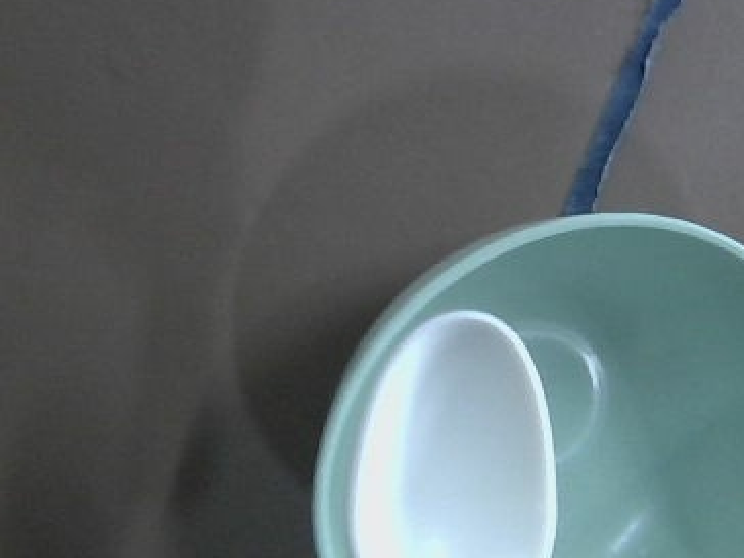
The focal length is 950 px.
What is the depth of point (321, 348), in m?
0.241
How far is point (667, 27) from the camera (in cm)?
23.7
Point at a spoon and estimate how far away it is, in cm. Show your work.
Location: (454, 481)
Edge pixels: (354, 548), (550, 548)
Size in the image = 550 - 354 = 196 px
Real size ≈ 3.2 cm
Distance from the camera = focal length * real size / size in the image = 950 * 3.2 / 196 = 15.5 cm
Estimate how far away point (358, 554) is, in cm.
15.6
